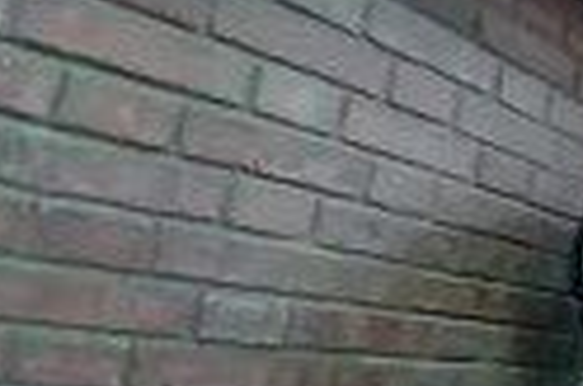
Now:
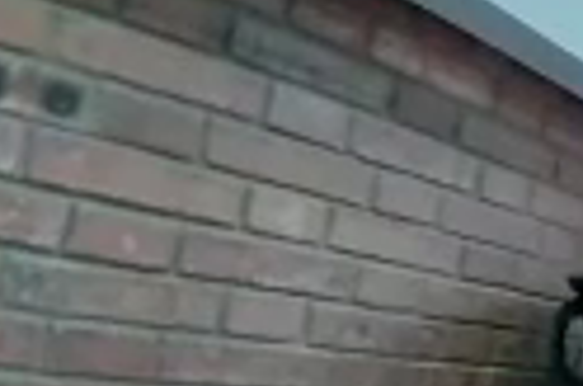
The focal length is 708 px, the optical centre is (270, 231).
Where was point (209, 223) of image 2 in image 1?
[213, 101]
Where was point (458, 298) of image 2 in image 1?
[473, 207]
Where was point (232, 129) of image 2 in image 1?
out of view
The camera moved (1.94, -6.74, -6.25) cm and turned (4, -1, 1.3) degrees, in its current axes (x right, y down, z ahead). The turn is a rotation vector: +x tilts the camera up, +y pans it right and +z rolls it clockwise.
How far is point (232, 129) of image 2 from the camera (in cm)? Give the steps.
Same point in image 1: out of view, so can't triangulate
Depth by eye ≈ 73.6 cm
